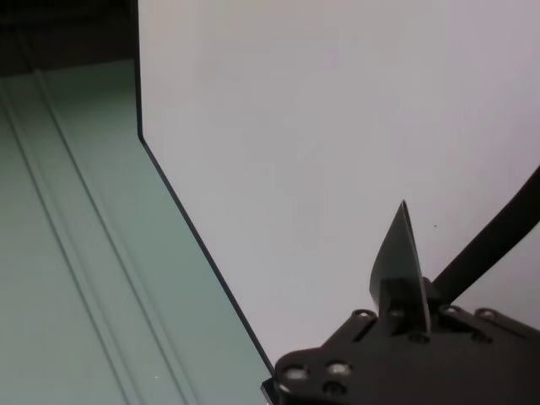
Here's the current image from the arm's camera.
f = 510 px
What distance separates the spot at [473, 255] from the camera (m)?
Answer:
~0.265m
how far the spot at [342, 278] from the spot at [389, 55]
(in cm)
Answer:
~17.1cm
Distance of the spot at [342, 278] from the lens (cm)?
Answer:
~38.0cm
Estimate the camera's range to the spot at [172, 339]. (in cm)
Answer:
~125.3cm
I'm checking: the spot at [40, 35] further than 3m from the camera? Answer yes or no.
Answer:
no
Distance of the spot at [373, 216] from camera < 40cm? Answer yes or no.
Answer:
yes
